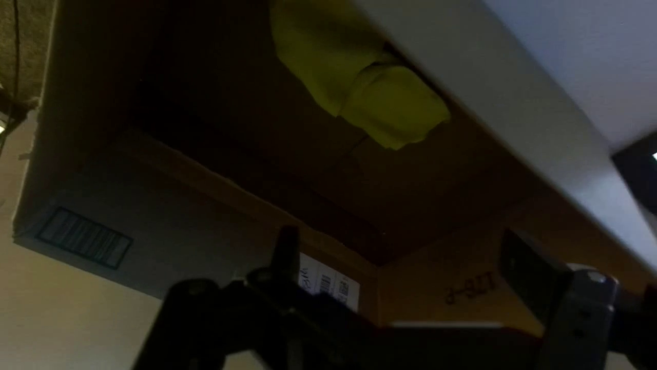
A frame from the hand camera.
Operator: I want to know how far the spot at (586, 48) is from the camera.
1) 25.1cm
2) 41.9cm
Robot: 2
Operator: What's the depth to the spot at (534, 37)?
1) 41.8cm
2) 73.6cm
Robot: 1
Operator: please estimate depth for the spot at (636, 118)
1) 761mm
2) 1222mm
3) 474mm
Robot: 3
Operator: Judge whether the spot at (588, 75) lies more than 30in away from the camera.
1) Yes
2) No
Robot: 2
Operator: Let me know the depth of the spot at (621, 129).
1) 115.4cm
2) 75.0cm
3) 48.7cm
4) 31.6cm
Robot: 3
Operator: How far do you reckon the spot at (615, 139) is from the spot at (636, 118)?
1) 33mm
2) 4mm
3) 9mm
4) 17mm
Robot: 1
